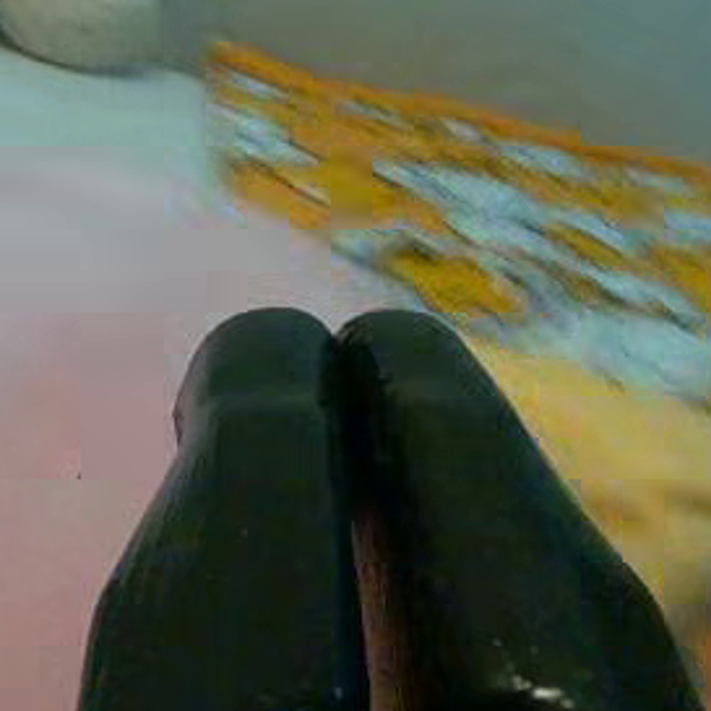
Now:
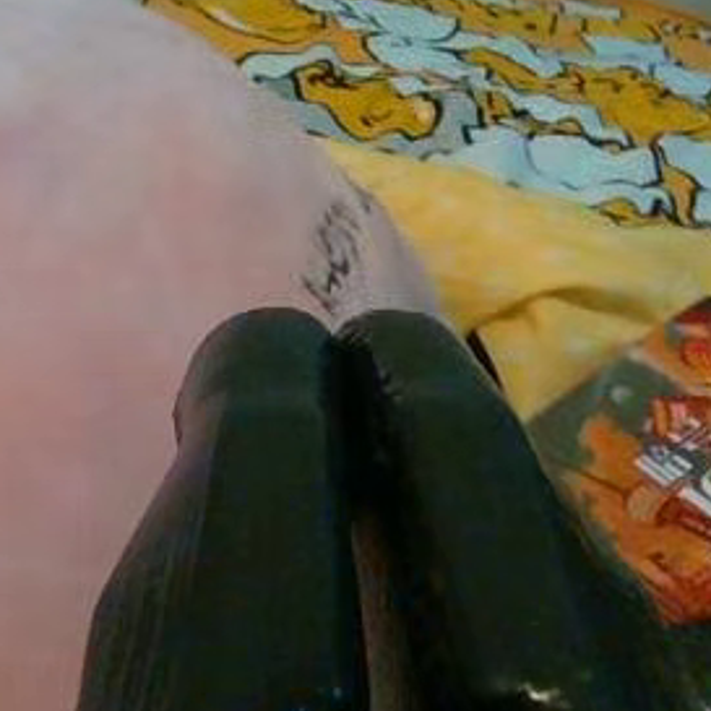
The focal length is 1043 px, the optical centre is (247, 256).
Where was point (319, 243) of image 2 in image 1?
hidden
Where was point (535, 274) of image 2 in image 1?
[646, 479]
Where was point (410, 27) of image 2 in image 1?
[487, 200]
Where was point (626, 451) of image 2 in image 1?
out of view
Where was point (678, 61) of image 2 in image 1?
out of view
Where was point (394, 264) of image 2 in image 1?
hidden
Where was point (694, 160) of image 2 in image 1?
out of view
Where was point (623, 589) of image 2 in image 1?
on the gripper
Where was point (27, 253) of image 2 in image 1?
hidden
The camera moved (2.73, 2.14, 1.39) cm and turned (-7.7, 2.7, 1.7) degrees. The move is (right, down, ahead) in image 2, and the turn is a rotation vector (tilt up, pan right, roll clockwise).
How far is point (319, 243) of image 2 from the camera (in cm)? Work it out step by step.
In image 1: hidden, so can't triangulate
Estimated depth ≈ 26.3 cm
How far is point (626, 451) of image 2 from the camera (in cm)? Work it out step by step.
In image 1: out of view, so can't triangulate
Estimated depth ≈ 37.1 cm
